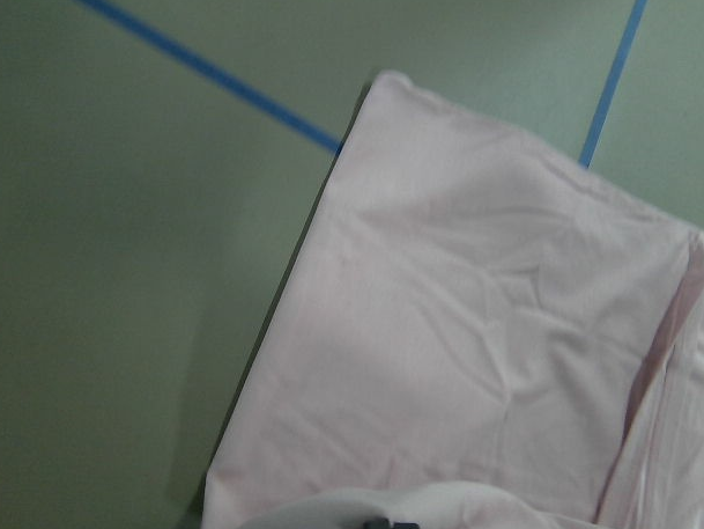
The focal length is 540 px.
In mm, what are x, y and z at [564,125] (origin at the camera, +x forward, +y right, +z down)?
(406, 161, -105)

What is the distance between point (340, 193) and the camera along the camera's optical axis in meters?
0.35

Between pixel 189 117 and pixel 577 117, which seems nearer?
pixel 189 117

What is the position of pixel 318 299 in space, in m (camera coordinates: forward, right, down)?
(0.335, -0.021, 0.022)

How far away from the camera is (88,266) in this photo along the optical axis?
0.30m

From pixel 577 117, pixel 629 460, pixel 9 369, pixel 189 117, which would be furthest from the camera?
pixel 577 117

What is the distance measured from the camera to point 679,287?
0.41 m

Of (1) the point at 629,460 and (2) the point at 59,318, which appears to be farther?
(1) the point at 629,460

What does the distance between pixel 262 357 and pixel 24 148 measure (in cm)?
17.8

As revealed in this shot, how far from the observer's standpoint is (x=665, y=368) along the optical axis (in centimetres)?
39.6

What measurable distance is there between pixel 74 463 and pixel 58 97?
0.20 meters

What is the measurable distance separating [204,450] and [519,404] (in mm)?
203

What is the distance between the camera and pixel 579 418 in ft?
1.21

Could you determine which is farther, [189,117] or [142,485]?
[189,117]

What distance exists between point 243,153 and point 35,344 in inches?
6.26

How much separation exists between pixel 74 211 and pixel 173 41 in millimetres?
122

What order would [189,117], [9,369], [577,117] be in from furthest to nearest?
[577,117] > [189,117] > [9,369]

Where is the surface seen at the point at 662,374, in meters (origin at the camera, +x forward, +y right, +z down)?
(0.395, 0.229, 0.081)

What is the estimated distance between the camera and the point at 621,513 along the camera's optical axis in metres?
0.37

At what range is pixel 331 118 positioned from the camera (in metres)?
0.35

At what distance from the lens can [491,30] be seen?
40.0 centimetres

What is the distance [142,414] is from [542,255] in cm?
27.7

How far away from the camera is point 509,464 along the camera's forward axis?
35.1cm
